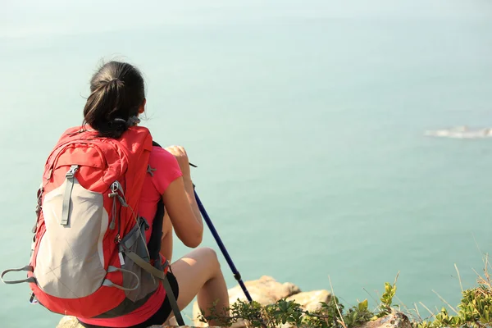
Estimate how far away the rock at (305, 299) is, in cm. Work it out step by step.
Opposite edges: (286, 300), (331, 294)
Physical size ~ 27.5 cm
Size in the image = sqrt((331 - 286)**2 + (300 - 294)**2) = 45 px
Focal length ~ 600 px
Distance = focal length * physical size / size in the image = 600 * 27.5 / 45 = 366.7 cm
